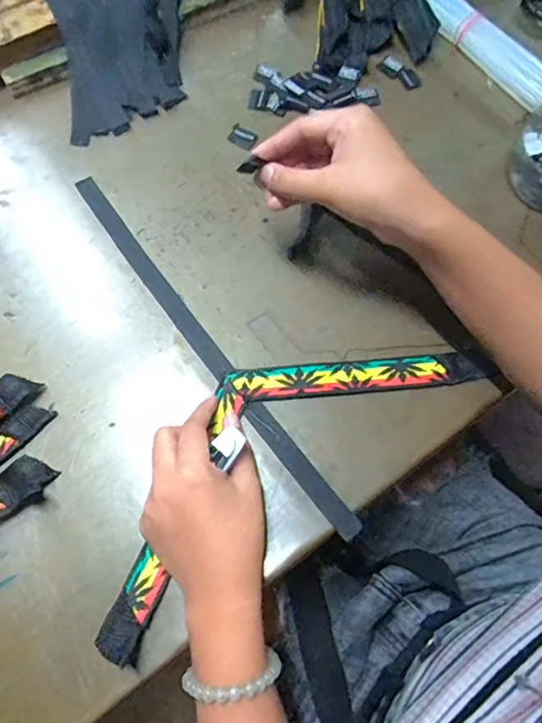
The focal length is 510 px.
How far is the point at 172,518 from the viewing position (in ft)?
1.030

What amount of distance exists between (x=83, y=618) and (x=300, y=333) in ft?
0.841

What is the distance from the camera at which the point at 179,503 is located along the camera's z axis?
0.313 m

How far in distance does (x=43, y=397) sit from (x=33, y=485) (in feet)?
0.217

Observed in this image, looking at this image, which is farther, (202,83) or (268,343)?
(202,83)

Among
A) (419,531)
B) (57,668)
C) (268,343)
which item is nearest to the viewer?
(57,668)

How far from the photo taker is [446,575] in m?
0.455

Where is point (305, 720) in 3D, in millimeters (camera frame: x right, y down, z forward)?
(29, 302, 431)

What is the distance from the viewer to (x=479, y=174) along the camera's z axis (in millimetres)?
474

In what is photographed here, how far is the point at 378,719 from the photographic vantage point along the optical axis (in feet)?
1.289

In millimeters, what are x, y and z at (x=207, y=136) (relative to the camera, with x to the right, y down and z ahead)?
(-60, -213, 484)

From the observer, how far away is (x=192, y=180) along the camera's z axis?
465 millimetres

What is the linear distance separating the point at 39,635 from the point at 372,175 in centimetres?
36.5

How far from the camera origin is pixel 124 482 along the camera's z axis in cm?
37.1

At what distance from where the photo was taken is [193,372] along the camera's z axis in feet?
1.316

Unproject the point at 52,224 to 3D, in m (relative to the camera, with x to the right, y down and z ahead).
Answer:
(-0.192, -0.120, 0.447)

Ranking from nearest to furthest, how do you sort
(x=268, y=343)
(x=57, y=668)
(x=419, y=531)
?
1. (x=57, y=668)
2. (x=268, y=343)
3. (x=419, y=531)

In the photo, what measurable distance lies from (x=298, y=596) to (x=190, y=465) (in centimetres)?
24.3

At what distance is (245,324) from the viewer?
1.367 feet

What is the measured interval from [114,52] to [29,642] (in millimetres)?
493

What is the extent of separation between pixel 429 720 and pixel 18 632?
0.847 ft

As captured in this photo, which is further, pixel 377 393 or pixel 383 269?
pixel 383 269
